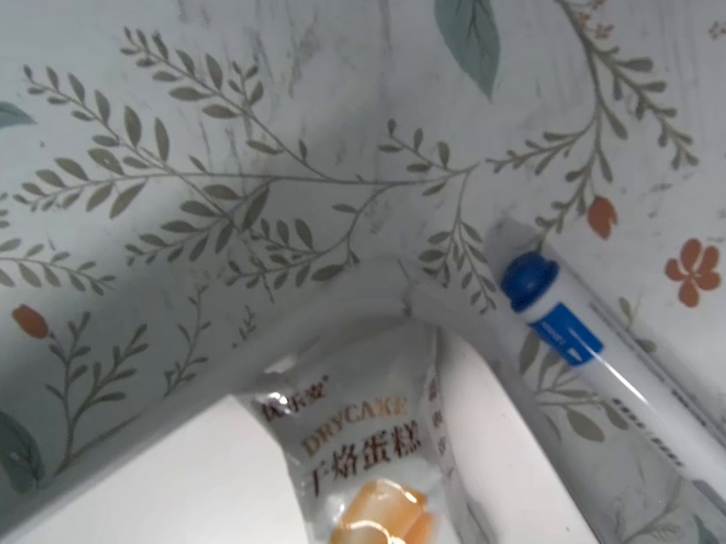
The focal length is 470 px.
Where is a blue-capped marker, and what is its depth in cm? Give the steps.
Position in the image: (575, 325)
Endpoints: (668, 458), (708, 417)
Span in the image = sqrt((708 - 668)**2 + (458 - 417)**2) = 57 px
Physical span ~ 1.5 cm
Distance = focal length * physical span / span in the image = 470 * 1.5 / 57 = 12.4 cm
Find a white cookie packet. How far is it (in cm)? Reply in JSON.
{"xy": [351, 409], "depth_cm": 10.7}
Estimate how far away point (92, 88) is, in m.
0.117
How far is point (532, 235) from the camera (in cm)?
12.9
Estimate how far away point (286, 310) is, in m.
0.127
